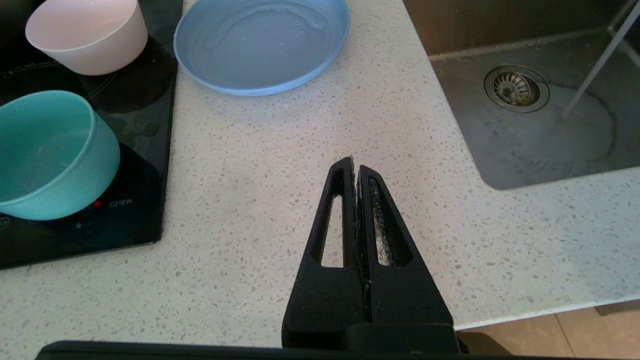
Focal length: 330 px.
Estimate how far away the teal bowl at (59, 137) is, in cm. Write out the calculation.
True size ≈ 11.8 cm
Edge pixels: (59, 217), (60, 90)
Apparent size = √((60 − 59)² + (217 − 90)²) = 127 px
Depth = focal length × true size ÷ apparent size = 330 × 11.8 ÷ 127 = 30.7 cm
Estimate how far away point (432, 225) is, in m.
0.278
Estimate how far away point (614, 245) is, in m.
0.263
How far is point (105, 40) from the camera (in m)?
0.338
